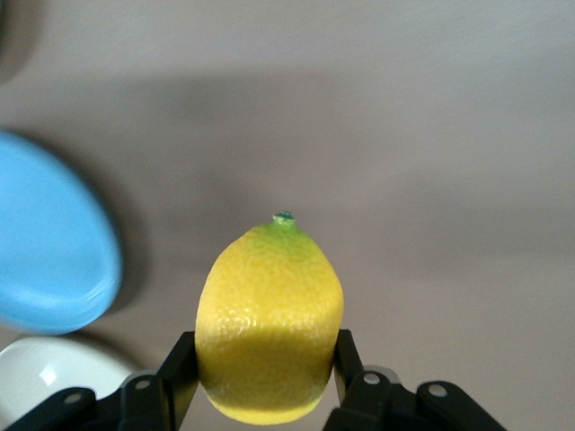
Prompt: What's the z-distance of the lemon at 269,320 from the camera? Measure in cm.
Response: 11.8

Prompt: is the camera less than 8 cm away from the surface at 463,17
Return a boolean.
Response: false

Prompt: Which has the larger distance to the camera, the surface at 345,275 or the surface at 297,80?
Response: surface at 345,275

Prompt: What depth would a depth sensor at the camera report for the surface at 463,95? Measure in cm.
Response: 22.0

